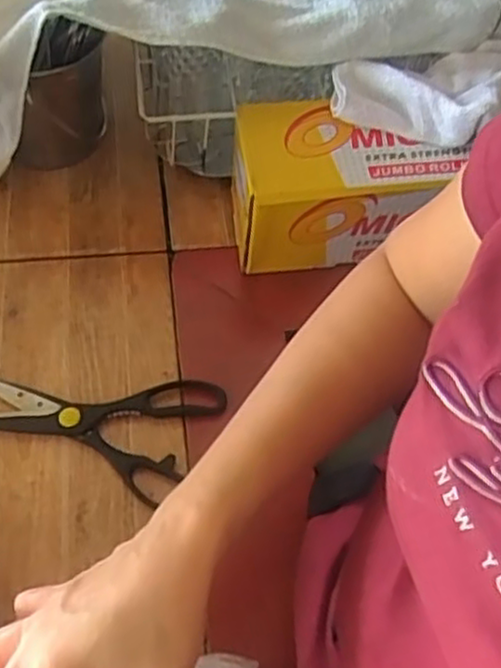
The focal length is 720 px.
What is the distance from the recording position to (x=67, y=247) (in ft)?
2.201

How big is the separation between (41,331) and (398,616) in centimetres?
40.3

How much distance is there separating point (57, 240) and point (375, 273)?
0.358 meters

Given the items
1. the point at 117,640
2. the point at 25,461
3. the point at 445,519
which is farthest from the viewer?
the point at 25,461

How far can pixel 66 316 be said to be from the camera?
2.072ft

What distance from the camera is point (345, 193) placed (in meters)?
0.588

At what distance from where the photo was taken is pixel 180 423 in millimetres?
577

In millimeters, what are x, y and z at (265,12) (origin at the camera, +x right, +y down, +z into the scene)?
(12, -277, 614)

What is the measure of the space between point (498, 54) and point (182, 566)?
20.76 inches

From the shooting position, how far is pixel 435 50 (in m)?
0.644

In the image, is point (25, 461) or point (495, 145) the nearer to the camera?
point (495, 145)

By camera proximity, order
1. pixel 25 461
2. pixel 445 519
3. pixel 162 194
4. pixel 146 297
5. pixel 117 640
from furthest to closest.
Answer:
1. pixel 162 194
2. pixel 146 297
3. pixel 25 461
4. pixel 117 640
5. pixel 445 519

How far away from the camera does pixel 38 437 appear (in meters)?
0.560

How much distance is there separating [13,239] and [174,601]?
0.435m

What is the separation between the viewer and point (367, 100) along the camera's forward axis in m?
0.605

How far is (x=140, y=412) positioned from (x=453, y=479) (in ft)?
1.162

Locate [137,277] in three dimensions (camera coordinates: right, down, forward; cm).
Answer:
(-10.4, -5.1, 65.0)

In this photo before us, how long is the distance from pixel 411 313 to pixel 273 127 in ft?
0.922

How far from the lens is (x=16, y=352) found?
0.606 metres

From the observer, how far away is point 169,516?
0.345 meters

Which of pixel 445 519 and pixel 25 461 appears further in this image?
pixel 25 461

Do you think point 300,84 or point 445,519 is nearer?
point 445,519

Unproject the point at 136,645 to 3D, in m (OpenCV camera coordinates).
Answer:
(-0.051, 0.136, 0.321)
